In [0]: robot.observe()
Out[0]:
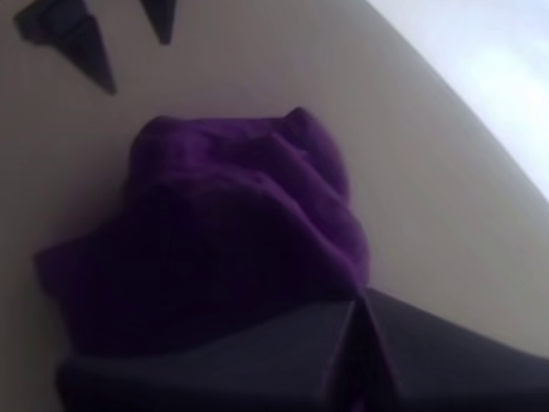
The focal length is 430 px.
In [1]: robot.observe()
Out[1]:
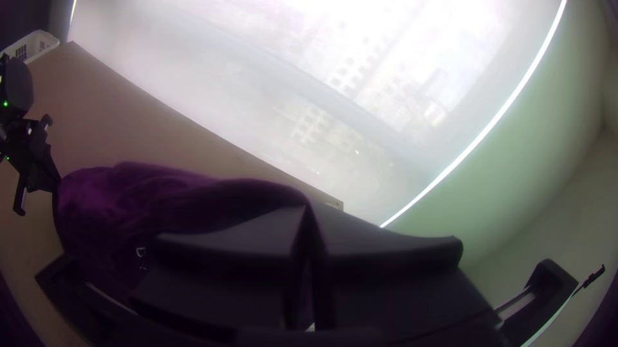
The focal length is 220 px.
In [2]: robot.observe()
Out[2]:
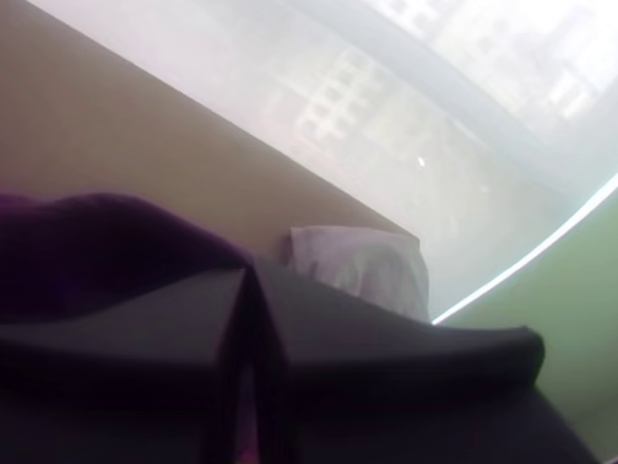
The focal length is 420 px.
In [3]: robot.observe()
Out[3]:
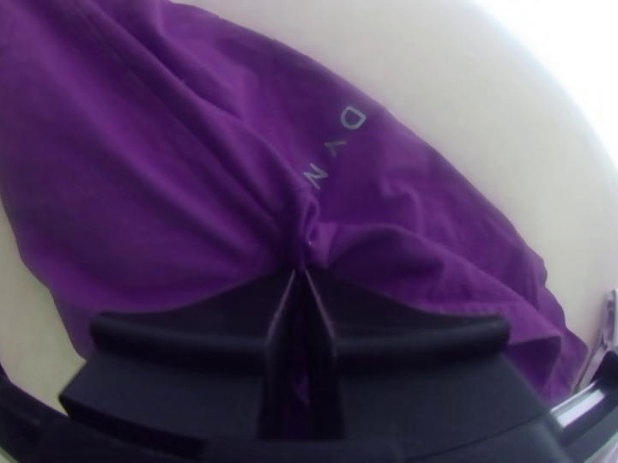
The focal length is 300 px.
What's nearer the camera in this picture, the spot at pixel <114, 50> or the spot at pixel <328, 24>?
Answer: the spot at pixel <114, 50>
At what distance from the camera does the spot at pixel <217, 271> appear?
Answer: 4 in
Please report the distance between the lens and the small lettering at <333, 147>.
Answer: 5 in
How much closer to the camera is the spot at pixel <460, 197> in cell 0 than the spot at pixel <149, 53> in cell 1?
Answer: 6 in
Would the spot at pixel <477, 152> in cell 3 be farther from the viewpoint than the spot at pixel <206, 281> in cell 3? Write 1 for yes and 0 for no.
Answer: 1
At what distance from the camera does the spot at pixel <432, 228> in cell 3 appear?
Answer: 4 in
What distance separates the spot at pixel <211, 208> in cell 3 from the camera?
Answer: 4 in
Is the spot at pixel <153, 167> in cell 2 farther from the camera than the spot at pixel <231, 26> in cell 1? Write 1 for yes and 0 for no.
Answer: 0
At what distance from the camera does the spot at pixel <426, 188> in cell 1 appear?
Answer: 30 in
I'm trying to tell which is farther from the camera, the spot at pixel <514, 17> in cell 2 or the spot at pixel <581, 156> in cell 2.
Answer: the spot at pixel <581, 156> in cell 2
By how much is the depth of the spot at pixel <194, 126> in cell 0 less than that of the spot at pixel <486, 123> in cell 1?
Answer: 10 in
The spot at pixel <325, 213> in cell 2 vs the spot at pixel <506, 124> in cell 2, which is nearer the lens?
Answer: the spot at pixel <325, 213> in cell 2
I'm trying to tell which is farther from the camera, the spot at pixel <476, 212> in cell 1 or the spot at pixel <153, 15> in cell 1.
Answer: the spot at pixel <476, 212> in cell 1
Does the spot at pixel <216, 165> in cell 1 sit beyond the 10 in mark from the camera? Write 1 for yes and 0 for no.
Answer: 1
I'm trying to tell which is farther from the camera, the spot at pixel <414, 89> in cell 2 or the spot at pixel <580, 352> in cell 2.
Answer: the spot at pixel <580, 352> in cell 2
